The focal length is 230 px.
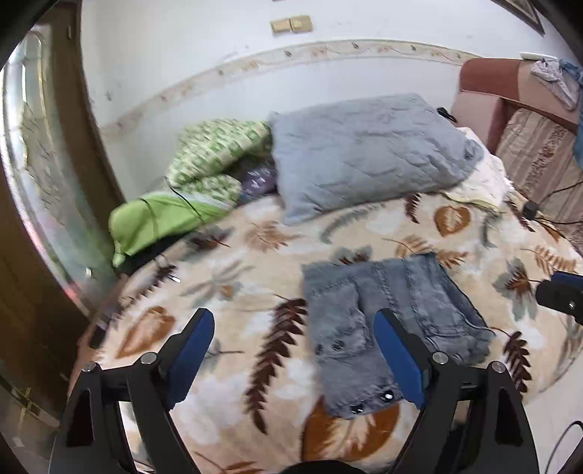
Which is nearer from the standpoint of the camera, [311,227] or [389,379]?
[389,379]

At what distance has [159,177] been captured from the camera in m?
1.032

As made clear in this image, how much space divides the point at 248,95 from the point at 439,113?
0.905 metres

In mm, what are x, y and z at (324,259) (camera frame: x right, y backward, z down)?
(68, -465, 46)

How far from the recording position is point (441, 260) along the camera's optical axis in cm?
37.5

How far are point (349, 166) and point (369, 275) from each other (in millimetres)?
359

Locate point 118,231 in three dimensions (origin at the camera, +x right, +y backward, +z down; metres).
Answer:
(-0.499, -0.526, -0.025)

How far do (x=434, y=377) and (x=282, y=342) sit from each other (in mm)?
280

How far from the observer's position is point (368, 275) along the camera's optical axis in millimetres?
318

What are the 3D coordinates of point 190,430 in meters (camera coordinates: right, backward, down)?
(-0.137, -0.205, 0.258)

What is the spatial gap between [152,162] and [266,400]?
46.22 inches

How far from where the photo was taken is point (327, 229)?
0.561 meters

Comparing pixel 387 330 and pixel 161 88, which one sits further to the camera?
pixel 161 88

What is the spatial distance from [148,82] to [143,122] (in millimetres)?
213

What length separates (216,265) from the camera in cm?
52.7

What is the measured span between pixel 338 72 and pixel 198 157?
2.307 ft

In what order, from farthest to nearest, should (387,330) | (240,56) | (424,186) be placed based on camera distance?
(240,56) > (424,186) > (387,330)

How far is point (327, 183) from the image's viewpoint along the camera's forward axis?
58.5cm

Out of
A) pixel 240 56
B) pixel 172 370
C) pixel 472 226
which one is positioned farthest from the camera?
pixel 240 56

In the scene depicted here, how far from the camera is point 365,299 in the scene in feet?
0.931

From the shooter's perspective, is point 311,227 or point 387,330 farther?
point 311,227

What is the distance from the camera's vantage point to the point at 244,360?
0.293 metres

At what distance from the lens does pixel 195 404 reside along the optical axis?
0.237m
